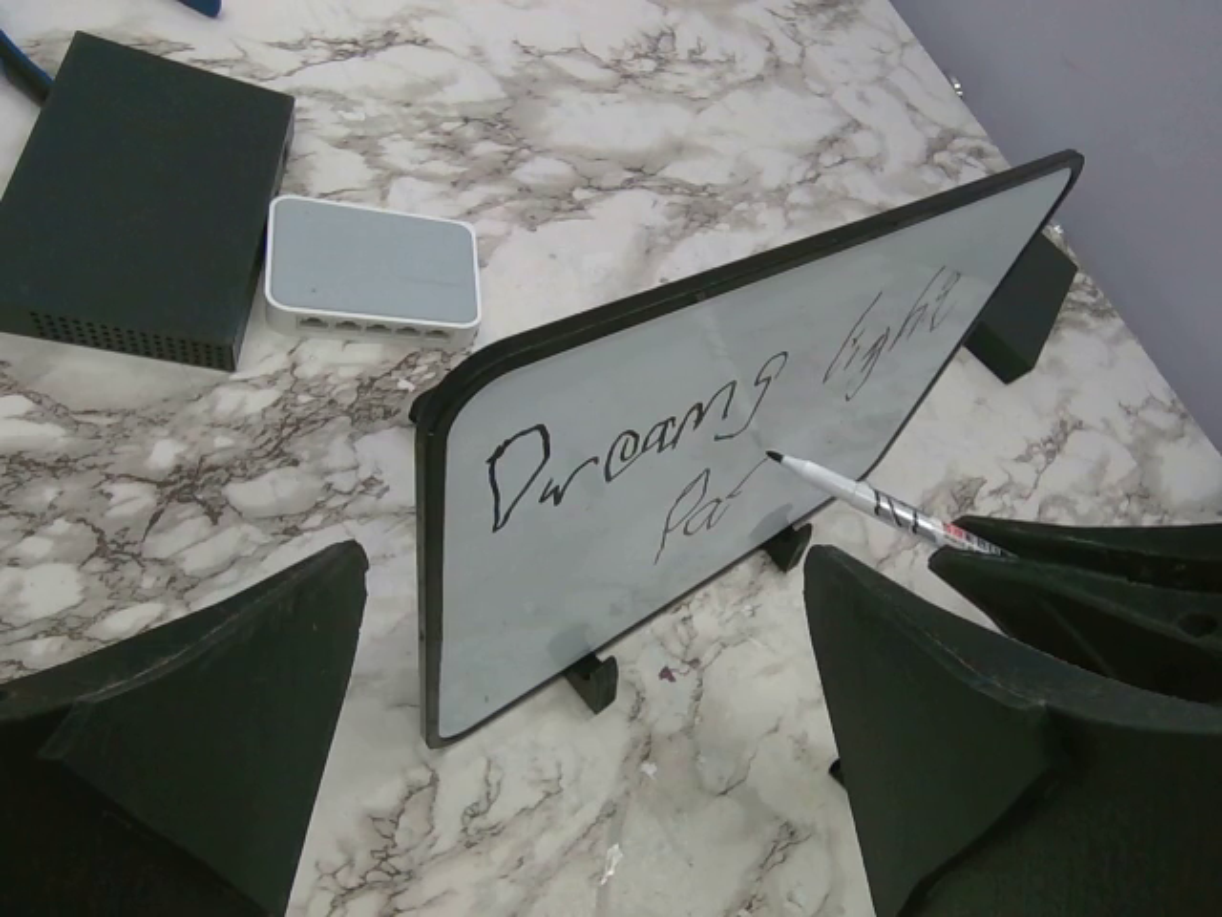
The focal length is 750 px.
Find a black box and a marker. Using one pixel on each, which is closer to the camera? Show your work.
Black box: pixel (146, 180), depth ~ 34.2 cm
Marker: pixel (860, 495), depth ~ 28.0 cm
Comparison: 28.0 < 34.2
Closer to the camera: marker
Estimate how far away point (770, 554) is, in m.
0.421
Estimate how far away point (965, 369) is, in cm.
56.3
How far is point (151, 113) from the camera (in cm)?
35.6
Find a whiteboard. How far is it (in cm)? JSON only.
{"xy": [596, 472], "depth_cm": 21.5}
